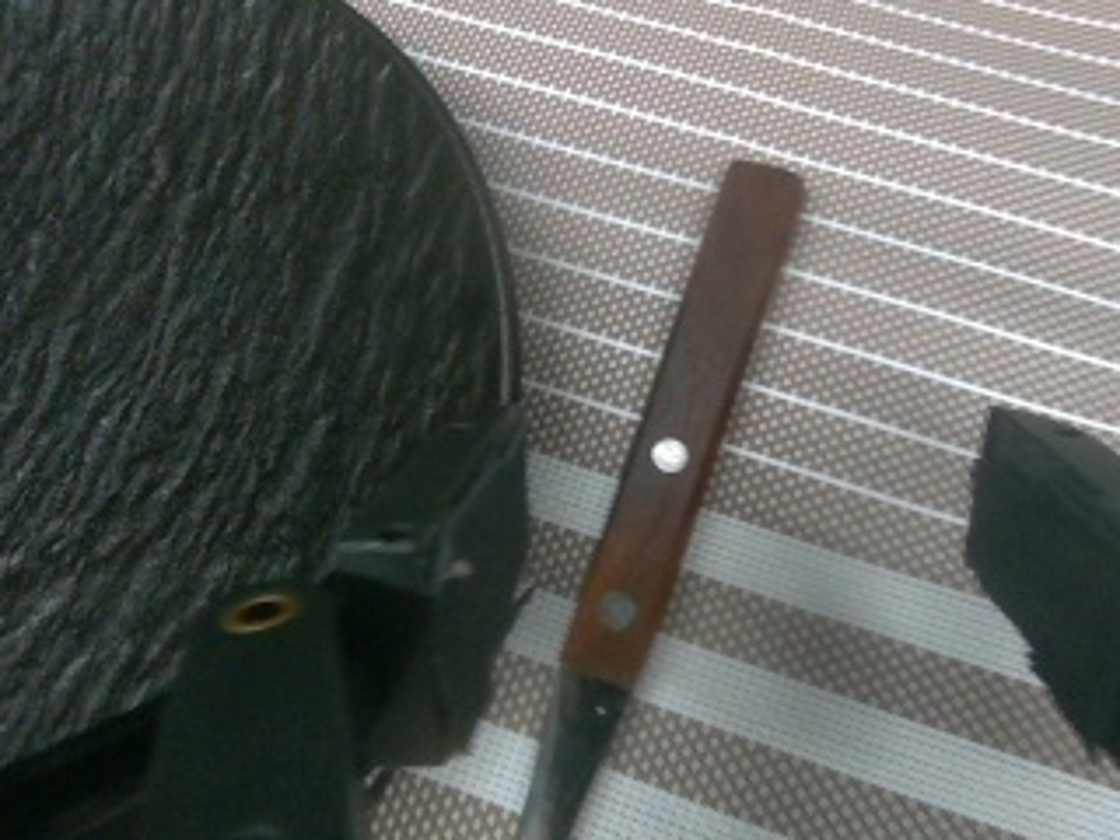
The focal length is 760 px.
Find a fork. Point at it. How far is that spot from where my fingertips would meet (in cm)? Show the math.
Where the fingertips would meet: pixel (734, 478), depth ≈ 11.2 cm
Fork: pixel (687, 435), depth ≈ 12.8 cm
Forward = object depth - fingertip depth = 12.8 - 11.2 = 1.6 cm
Right of the fingertips ≈ -0.6 cm
Down from the fingertips ≈ -0.6 cm
Straight-line distance = √(forward² + right² + down²) = √(1.6² + (-0.6)² + (-0.6)²) = 1.8 cm
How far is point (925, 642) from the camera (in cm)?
12.3
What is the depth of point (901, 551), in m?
0.128
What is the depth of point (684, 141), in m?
0.154
